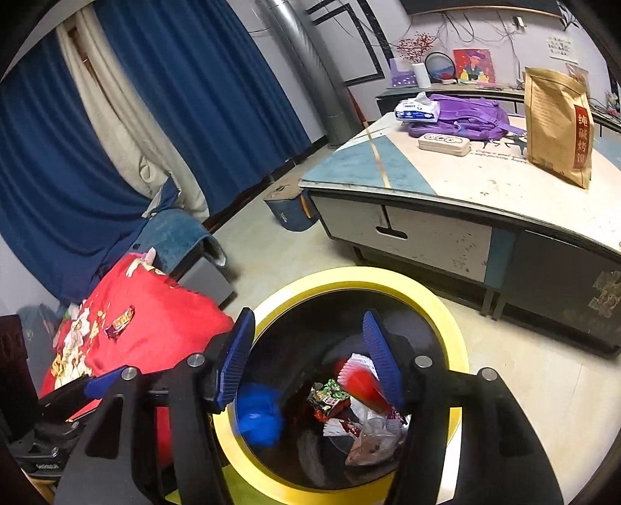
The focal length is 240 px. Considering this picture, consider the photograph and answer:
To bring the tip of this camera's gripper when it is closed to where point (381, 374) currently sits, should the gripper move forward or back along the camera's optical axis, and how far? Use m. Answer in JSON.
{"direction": "back", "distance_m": 0.044}

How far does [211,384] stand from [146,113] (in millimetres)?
1991

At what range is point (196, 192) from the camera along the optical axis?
1687mm

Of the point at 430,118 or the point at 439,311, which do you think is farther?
the point at 430,118

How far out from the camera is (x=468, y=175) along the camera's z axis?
17.08 inches

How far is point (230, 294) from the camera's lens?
1231 millimetres

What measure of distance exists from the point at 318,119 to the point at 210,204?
1366 millimetres

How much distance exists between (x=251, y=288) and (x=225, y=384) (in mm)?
1163

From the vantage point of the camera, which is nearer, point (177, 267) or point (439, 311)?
point (439, 311)

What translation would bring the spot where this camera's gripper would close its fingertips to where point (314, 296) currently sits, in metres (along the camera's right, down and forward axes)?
(0.007, 0.017, 0.173)

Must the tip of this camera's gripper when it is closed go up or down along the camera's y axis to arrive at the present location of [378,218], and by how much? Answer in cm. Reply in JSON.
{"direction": "up", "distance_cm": 13.9}

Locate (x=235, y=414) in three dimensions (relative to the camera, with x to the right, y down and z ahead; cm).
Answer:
(-8.2, 17.9, 21.6)

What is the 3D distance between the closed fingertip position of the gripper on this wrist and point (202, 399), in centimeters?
7.9

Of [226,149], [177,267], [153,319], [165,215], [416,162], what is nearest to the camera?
[153,319]

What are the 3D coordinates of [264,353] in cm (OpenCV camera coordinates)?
(-6.0, 13.1, 29.7)

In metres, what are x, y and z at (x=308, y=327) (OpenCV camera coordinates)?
(0.000, 0.103, 0.331)

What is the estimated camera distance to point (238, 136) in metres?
1.748

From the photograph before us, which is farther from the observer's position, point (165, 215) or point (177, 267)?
point (165, 215)

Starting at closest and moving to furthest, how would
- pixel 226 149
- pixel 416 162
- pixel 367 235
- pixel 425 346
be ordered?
pixel 425 346 < pixel 416 162 < pixel 367 235 < pixel 226 149

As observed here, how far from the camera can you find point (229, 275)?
1364 mm

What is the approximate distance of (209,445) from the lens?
0.041 meters

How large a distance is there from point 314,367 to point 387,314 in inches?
6.81

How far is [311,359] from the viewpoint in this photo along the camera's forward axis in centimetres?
35.9

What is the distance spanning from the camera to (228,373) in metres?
0.074

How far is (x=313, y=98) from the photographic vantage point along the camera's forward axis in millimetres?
1853

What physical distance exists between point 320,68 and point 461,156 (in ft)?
5.773

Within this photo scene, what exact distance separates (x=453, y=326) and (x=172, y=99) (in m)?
2.031
